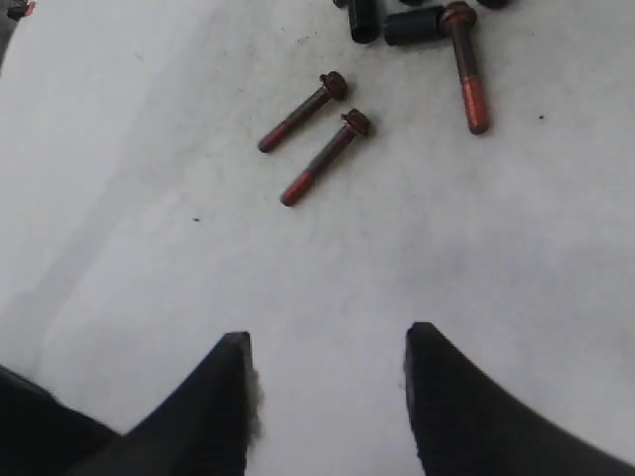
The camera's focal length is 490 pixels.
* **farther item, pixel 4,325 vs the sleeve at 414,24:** pixel 4,325
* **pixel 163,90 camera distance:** 16.9 inches
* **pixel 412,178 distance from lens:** 10.5 inches
